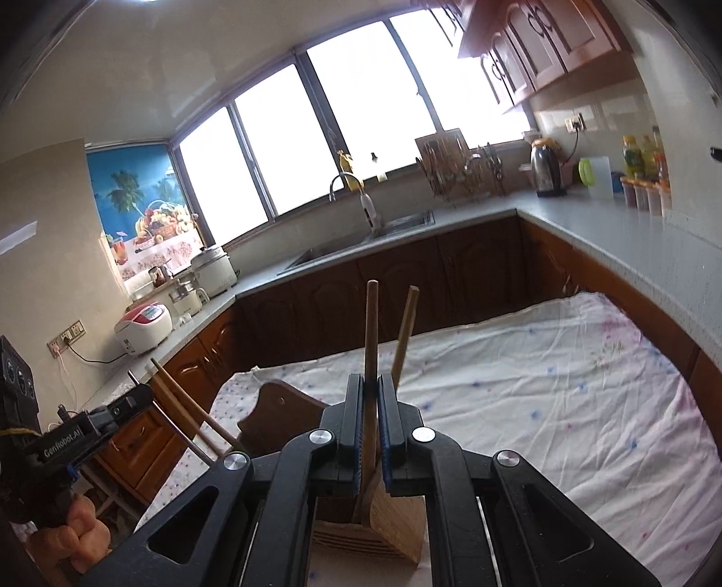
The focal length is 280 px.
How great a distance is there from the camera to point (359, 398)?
0.099 metres

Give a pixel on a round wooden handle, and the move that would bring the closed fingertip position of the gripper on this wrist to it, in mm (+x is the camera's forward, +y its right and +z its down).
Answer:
[371, 325], offset (-1, 1, -29)

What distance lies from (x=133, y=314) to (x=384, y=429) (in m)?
1.467

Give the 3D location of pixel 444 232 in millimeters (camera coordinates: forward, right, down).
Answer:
(1074, 317, -312)

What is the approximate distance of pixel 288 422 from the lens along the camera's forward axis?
0.188m

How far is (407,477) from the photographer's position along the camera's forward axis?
0.208ft

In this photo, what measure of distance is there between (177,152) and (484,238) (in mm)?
2442

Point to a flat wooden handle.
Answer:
(406, 330)

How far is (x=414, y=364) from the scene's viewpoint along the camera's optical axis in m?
0.423

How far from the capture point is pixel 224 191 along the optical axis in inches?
73.40

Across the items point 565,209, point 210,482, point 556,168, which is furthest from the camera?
point 556,168

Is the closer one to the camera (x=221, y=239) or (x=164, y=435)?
(x=164, y=435)

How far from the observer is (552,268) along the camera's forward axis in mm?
764

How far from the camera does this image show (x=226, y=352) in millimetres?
1240

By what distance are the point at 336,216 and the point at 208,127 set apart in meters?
1.390

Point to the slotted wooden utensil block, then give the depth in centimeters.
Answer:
(384, 533), 12.8 centimeters

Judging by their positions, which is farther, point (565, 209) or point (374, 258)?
point (374, 258)

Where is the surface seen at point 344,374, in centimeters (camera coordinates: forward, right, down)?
(46.7, -3.7, 11.2)

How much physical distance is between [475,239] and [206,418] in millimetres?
1116

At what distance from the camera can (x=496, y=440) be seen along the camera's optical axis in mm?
256
